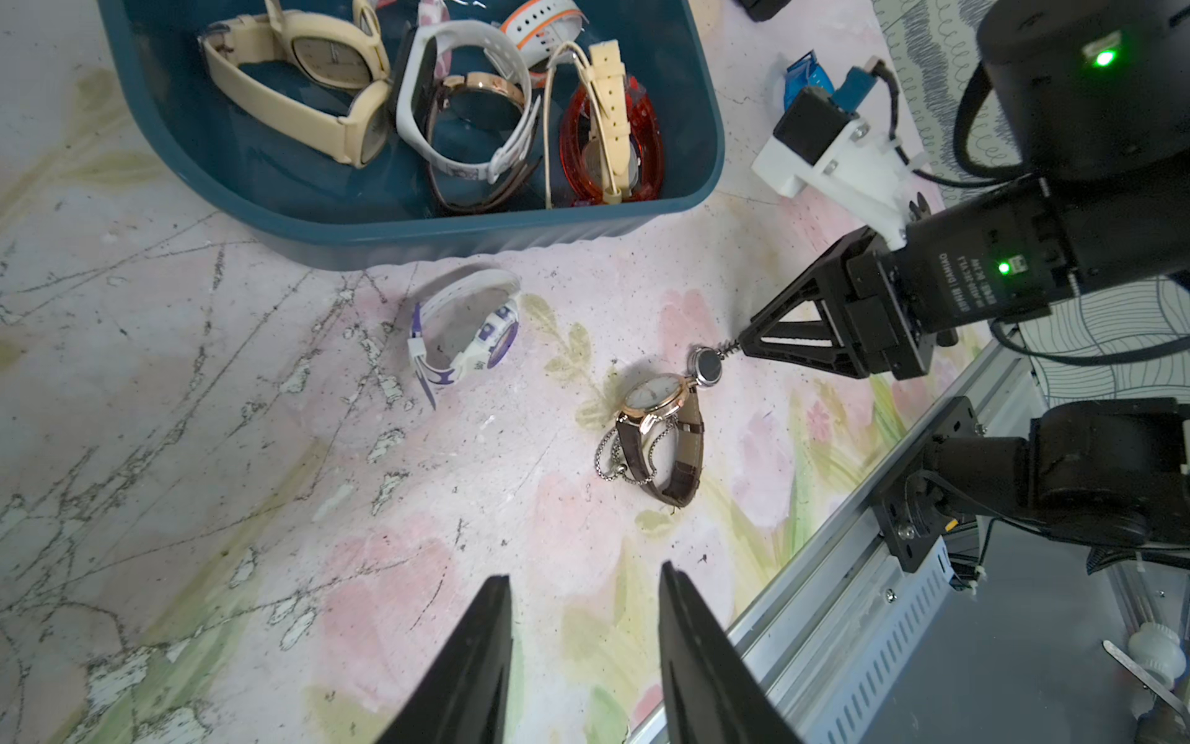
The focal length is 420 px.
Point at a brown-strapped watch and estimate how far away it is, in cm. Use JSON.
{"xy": [663, 401], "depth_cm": 24.0}
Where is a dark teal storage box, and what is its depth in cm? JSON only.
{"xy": [242, 156], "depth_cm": 17.9}
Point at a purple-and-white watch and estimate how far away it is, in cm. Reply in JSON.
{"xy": [493, 339], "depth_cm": 19.1}
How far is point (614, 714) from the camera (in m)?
0.22
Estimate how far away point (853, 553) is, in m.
0.33
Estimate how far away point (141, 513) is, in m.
0.15
